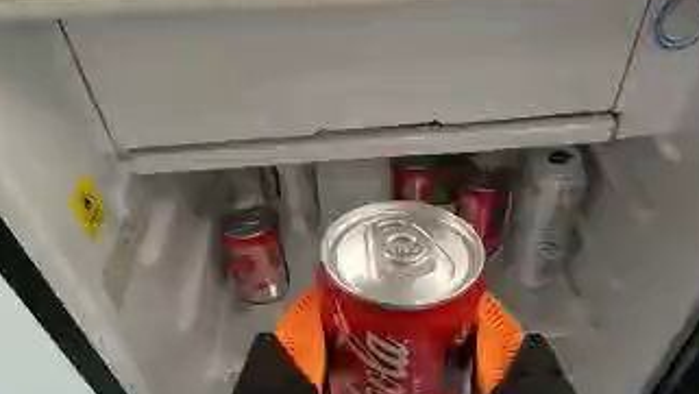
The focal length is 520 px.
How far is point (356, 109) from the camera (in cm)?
33.1
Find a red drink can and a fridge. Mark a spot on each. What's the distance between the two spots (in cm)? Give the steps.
Red drink can: at (258, 268), depth ~ 51.7 cm
Fridge: at (103, 55), depth ~ 28.2 cm
Difference in the image plane ~ 13.4 cm
Depth difference = 51.7 - 28.2 = 23.5 cm
Total distance = sqrt(difference in the image plane**2 + depth difference**2) = sqrt(13.4**2 + 23.5**2) = 27.1 cm
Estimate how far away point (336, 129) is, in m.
0.360
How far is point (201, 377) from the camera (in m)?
0.487
